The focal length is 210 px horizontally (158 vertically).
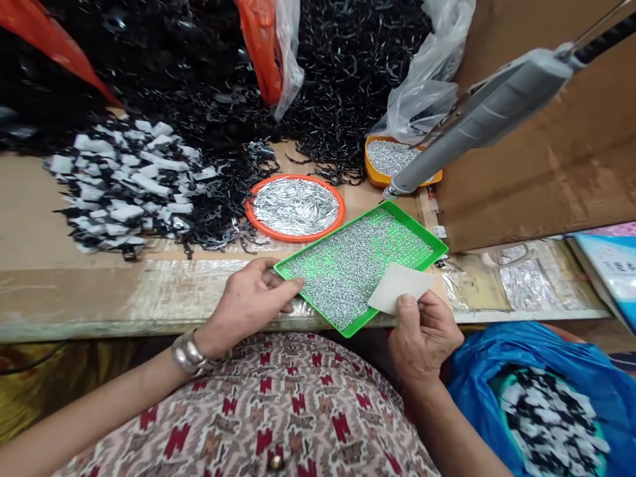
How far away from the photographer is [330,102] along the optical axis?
0.38 m

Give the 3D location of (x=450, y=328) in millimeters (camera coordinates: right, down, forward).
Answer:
(140, 127, 220)

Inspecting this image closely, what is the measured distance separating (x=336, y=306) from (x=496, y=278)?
13.18 inches

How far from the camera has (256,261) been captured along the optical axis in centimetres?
26.2

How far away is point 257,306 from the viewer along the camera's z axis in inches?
8.22

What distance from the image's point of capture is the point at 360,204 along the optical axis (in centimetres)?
38.6

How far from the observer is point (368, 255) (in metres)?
0.33

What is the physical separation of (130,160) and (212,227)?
156 mm

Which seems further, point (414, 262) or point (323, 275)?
point (414, 262)

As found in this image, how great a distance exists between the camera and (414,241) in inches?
14.23

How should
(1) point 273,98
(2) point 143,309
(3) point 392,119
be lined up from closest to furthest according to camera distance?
(2) point 143,309, (3) point 392,119, (1) point 273,98

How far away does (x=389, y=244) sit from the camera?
34.6 centimetres

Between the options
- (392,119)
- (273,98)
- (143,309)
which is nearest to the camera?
(143,309)

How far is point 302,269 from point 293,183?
7.46 inches

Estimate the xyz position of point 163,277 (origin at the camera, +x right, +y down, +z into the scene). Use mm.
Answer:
(-205, 69, 279)

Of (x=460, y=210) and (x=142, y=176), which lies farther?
(x=460, y=210)

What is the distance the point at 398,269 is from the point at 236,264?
0.723ft

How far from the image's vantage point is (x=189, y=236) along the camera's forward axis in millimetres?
302

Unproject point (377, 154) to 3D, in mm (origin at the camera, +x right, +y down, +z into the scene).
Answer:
(108, -203, 371)

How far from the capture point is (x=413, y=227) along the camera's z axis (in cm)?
36.6

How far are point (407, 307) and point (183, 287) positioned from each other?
0.28 metres

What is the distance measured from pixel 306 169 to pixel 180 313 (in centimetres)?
36.1
